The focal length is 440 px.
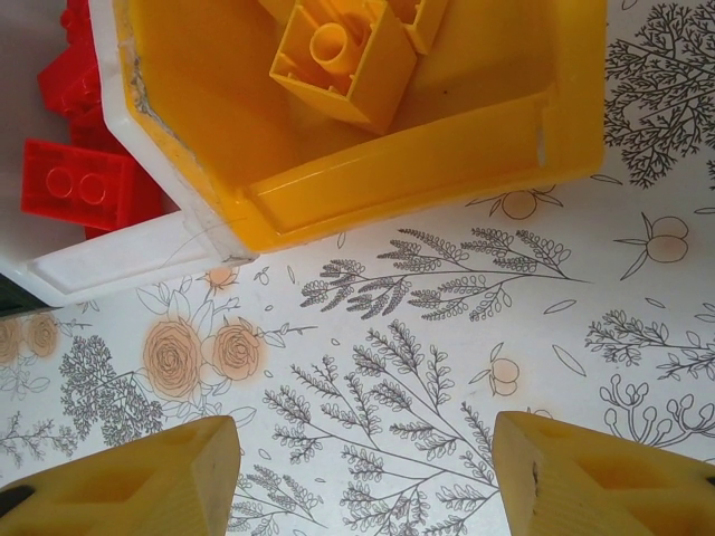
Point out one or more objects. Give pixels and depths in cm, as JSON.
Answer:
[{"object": "yellow bin", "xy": [425, 168], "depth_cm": 13.0}, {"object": "yellow lego", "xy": [336, 57], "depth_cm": 13.6}]

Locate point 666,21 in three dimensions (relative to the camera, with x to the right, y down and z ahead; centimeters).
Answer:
(9.9, -8.0, 14.0)

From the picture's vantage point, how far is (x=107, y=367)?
24.0 centimetres

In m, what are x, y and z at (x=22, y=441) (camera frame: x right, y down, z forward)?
(-0.211, 0.109, 0.269)

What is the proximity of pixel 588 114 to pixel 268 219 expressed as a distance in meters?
0.10

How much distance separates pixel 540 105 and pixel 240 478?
0.20 metres

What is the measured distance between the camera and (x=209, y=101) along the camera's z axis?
13.7cm

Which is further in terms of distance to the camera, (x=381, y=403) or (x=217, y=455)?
(x=381, y=403)

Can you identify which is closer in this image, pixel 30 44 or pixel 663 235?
pixel 663 235

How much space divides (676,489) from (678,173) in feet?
0.38

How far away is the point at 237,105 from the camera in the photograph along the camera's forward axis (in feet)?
0.49

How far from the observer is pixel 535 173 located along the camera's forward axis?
0.409 ft

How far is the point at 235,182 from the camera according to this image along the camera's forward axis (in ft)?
0.46

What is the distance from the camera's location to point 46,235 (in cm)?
19.8

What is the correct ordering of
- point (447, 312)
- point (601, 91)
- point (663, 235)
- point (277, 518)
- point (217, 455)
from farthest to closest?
point (277, 518), point (447, 312), point (663, 235), point (601, 91), point (217, 455)

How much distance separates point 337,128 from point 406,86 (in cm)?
3.2

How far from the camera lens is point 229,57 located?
14.9cm

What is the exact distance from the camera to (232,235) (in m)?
0.15
